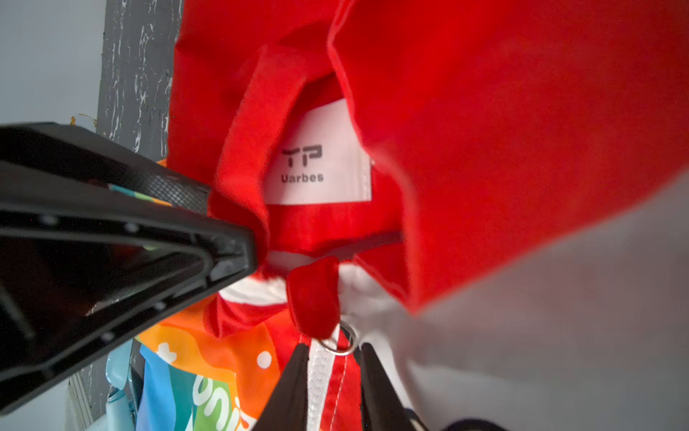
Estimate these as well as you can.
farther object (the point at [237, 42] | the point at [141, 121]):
The point at [141, 121]
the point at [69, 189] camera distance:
6.7 cm
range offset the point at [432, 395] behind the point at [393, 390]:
2.3 cm
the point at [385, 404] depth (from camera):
6.2 cm
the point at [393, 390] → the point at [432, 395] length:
3.5 cm
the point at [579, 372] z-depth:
6.9 cm
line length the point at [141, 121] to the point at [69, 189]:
31.4 cm
